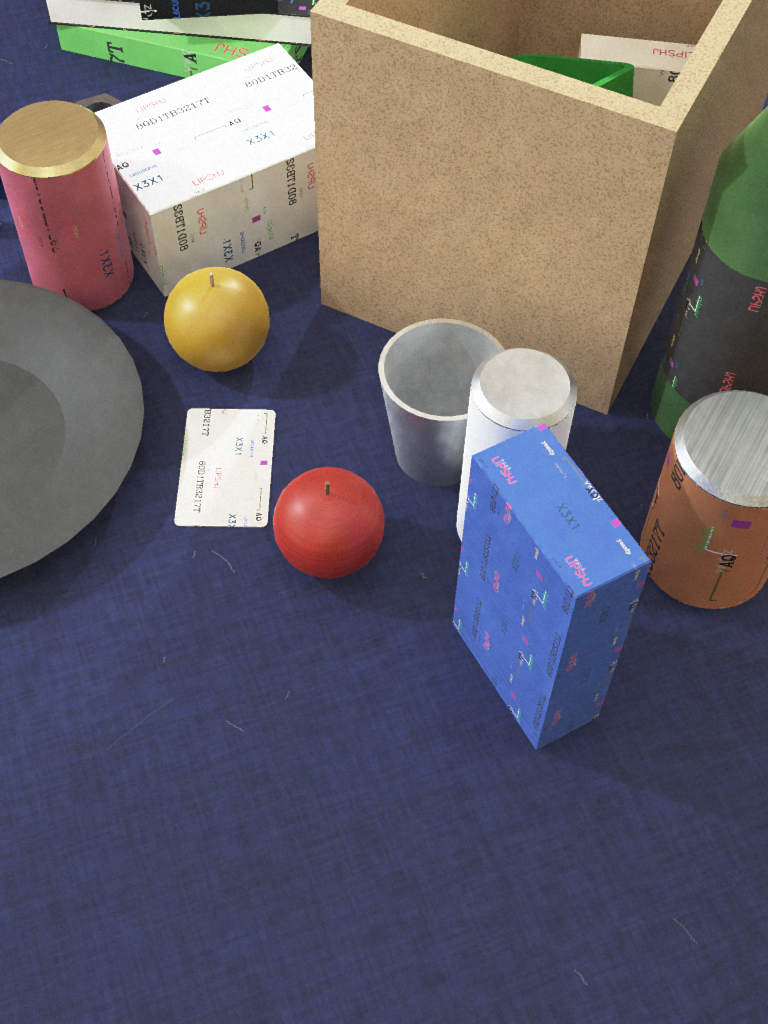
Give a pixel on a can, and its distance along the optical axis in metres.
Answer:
(713, 504), 0.663 metres

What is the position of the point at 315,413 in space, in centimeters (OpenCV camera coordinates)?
(-4.2, -6.1, 81.8)

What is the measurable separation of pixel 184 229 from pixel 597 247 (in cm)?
26.9

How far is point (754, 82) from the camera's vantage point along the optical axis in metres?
0.848

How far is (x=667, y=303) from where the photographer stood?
2.861ft

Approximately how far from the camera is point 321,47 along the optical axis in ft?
2.298

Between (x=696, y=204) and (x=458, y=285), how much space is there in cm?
16.0

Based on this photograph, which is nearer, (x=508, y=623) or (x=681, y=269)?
(x=508, y=623)

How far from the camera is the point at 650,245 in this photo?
705mm

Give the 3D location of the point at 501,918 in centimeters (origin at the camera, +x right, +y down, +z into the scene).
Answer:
(5.7, 19.8, 64.6)

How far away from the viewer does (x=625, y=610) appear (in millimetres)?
604

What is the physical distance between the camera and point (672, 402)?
0.788 metres

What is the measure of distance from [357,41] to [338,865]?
41.9cm

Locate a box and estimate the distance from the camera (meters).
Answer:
[216,165], 0.833 meters

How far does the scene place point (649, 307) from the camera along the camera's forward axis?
80.5 centimetres

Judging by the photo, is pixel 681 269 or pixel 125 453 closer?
pixel 125 453

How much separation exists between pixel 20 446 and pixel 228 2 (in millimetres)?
370

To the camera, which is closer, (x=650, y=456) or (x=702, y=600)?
(x=702, y=600)

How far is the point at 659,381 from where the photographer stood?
2.626ft
